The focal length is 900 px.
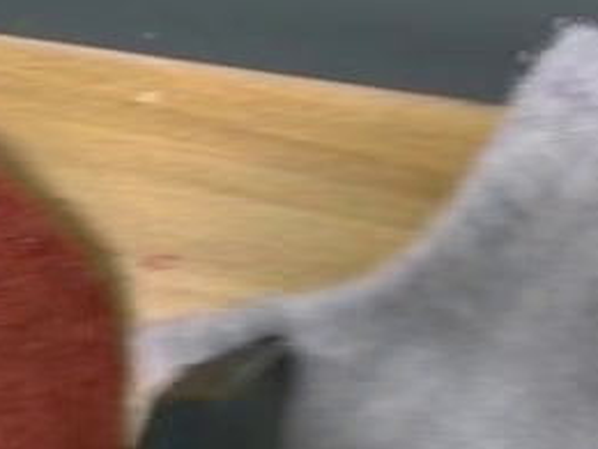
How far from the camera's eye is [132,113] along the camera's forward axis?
0.12 metres

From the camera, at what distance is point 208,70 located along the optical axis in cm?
12.4

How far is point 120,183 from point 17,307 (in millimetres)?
20

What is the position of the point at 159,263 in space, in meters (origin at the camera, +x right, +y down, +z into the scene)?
(-0.017, 0.005, 0.116)

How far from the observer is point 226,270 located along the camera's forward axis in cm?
11.4

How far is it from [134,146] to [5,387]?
0.03 m

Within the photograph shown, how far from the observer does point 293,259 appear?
4.41 inches

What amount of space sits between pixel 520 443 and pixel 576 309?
0.02 metres

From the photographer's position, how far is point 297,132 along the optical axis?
4.62 inches

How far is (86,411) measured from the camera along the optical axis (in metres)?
0.11

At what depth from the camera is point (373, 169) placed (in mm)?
112

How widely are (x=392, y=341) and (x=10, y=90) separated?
61 millimetres

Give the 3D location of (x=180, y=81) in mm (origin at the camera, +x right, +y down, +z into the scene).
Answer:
(-15, -18, 123)

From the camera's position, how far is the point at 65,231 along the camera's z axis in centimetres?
11.8

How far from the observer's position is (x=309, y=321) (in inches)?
4.20

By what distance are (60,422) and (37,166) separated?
32 mm

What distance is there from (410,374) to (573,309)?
1.9 centimetres

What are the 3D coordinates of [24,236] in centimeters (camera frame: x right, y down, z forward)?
(-3.4, 0.2, 11.9)
